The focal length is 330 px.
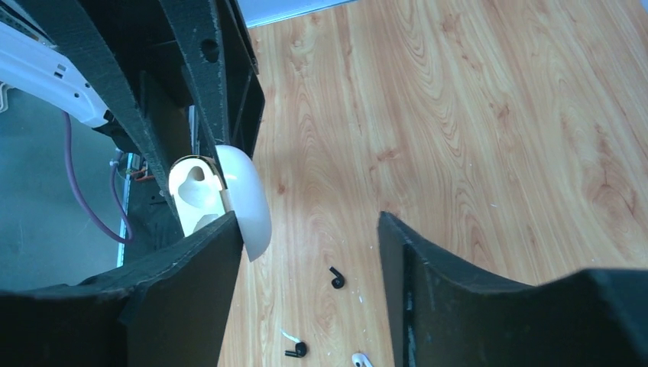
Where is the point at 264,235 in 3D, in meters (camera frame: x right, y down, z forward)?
(-0.024, 0.023, 0.140)

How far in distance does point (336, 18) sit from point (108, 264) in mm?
580

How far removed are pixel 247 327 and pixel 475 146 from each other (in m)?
0.413

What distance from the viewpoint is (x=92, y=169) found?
0.600 meters

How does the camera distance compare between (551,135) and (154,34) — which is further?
(551,135)

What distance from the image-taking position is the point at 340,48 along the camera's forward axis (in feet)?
1.912

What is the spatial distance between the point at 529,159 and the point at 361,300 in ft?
0.999

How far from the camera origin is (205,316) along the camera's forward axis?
0.104 metres

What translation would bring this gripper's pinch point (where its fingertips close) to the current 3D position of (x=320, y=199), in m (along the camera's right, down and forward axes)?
(0.006, 0.008, 0.345)

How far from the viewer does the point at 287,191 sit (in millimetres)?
508

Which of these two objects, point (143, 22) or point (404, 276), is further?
point (143, 22)

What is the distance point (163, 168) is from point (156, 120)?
0.023 meters

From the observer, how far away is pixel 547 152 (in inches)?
17.77

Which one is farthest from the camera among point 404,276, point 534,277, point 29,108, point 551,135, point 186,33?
point 29,108

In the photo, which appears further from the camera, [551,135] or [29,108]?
[29,108]

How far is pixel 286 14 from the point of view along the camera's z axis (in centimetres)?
63.6

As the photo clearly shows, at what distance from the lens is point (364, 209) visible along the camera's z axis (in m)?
0.475

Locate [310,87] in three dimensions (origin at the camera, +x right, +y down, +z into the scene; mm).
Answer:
(-17, -162, 566)

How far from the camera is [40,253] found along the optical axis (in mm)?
559

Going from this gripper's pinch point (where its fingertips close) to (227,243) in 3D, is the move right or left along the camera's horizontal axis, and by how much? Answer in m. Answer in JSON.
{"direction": "left", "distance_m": 0.030}

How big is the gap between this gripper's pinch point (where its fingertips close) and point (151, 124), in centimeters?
8.4

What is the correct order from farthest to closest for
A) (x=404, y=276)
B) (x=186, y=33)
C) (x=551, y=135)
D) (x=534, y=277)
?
(x=551, y=135), (x=534, y=277), (x=186, y=33), (x=404, y=276)

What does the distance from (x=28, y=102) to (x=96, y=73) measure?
775 mm

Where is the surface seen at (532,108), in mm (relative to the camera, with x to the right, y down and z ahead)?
(310, -106, 477)

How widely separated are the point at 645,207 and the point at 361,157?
1.193 ft

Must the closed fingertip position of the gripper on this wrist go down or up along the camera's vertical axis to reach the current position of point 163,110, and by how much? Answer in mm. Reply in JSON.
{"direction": "up", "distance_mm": 54}

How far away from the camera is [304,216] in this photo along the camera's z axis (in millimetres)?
489
